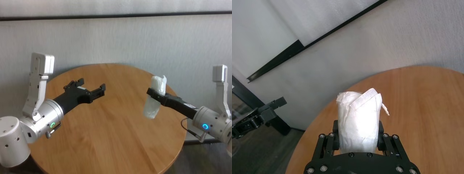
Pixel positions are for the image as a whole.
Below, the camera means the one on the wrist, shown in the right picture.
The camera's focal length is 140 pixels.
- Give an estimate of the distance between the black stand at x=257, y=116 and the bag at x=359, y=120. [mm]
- 250 millimetres.
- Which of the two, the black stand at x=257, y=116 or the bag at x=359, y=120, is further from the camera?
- The black stand.
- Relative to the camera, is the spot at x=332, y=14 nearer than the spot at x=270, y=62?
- Yes.
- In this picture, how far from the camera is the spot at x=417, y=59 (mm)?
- 499 millimetres.
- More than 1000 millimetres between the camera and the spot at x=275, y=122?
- Yes.
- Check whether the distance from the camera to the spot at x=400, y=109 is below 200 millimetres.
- No.
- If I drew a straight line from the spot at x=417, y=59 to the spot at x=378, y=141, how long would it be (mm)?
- 448 millimetres.
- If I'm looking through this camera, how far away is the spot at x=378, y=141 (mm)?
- 136 millimetres.
